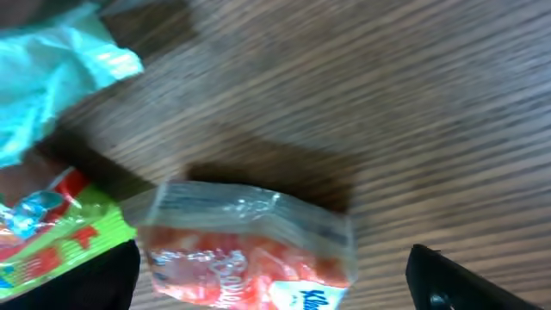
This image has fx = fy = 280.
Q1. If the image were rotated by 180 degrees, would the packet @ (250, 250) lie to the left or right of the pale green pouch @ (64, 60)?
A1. left

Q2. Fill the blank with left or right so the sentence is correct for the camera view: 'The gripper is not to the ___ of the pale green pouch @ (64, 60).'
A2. left

